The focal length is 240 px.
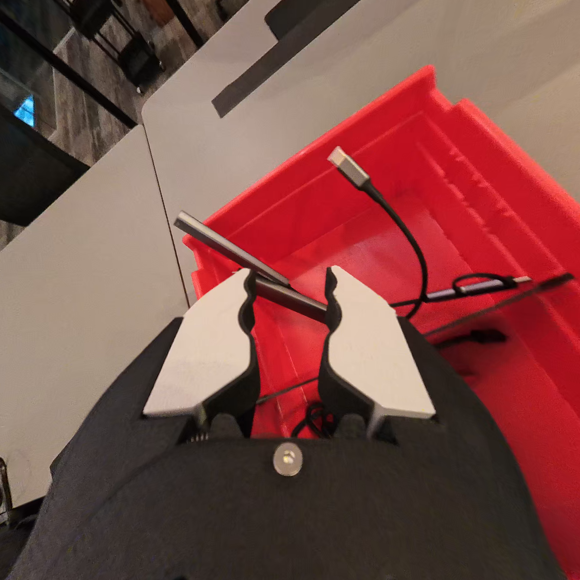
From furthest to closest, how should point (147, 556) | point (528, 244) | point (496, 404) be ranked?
point (496, 404)
point (528, 244)
point (147, 556)

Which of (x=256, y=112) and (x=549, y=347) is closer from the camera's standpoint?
(x=549, y=347)

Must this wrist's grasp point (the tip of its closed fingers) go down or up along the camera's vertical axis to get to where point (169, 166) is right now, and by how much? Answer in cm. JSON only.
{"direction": "up", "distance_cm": 19.4}

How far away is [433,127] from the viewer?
0.166 m

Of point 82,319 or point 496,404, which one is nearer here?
point 496,404

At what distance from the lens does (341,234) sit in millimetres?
258

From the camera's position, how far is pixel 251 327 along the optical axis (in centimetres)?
10.7

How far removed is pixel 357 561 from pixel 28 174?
1047 millimetres

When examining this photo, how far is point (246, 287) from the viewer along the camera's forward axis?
111 millimetres

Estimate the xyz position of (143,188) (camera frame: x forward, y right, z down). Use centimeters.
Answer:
(42.8, -25.7, -17.8)

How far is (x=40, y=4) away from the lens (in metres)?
3.025

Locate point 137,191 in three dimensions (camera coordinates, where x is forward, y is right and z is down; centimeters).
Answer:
(43.2, -27.0, -17.5)

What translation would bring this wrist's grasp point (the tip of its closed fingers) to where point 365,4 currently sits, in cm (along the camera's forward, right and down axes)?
(16.5, 9.6, -35.0)

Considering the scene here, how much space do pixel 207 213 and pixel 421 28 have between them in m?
0.330

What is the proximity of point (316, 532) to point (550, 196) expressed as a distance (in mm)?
165

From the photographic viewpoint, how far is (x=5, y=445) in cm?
44.9

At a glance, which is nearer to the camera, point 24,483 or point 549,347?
point 549,347

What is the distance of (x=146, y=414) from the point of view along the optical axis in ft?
0.199

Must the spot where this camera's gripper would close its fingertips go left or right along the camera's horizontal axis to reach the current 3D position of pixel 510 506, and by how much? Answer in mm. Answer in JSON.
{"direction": "right", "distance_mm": 41}

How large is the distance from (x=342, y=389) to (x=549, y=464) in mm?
212

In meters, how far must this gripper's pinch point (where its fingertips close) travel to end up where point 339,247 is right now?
0.129

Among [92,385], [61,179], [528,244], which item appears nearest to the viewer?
[528,244]

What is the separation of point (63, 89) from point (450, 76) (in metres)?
3.693

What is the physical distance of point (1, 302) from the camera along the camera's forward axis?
0.561 meters

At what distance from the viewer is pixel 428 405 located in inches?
2.46

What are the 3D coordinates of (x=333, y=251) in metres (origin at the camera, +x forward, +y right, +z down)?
(0.258, 0.046, -0.041)

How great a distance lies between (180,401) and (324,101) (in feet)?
1.195
